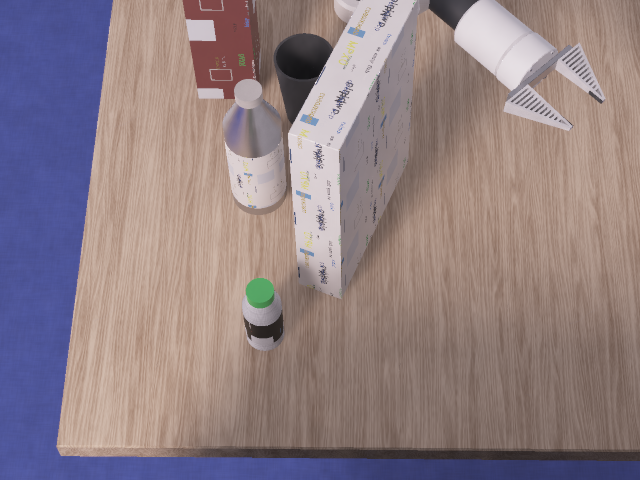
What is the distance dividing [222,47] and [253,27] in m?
0.044

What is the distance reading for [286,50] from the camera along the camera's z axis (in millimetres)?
1566

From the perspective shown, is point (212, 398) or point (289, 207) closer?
point (212, 398)

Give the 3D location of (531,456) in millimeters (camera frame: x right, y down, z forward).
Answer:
(227, 232, 1418)

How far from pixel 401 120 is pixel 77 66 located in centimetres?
139.1

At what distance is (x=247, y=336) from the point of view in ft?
4.805

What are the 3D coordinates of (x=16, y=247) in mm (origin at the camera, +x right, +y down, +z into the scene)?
(-573, 14, 2495)

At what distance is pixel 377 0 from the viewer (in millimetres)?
1337

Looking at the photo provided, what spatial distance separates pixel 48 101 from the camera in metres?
2.668

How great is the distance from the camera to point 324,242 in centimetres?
140.5

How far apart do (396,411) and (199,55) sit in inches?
19.16

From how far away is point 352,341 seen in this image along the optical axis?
1473 millimetres

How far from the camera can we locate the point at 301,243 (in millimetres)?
1428

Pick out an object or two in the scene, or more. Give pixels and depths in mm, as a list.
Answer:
- bottle (255, 151): 1447 mm

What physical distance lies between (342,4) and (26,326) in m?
1.029

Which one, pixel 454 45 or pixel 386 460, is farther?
pixel 386 460

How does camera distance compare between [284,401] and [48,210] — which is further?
[48,210]

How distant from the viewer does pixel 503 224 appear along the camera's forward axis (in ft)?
5.074
